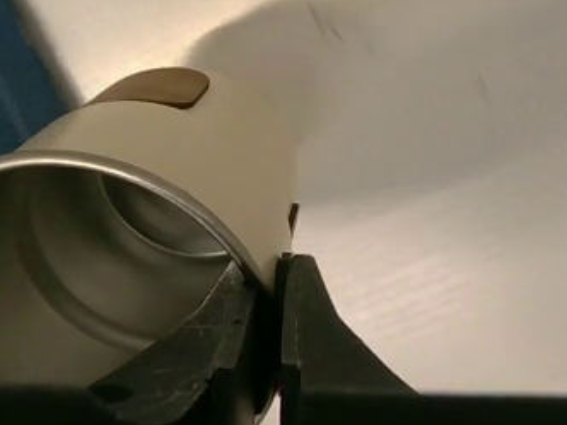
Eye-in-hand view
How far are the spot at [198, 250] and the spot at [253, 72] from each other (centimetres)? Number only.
6.6
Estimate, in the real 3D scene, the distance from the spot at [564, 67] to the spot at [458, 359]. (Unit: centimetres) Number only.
11.1
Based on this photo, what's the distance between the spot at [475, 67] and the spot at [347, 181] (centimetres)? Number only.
5.7
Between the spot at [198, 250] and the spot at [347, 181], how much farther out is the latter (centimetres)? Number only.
3.5
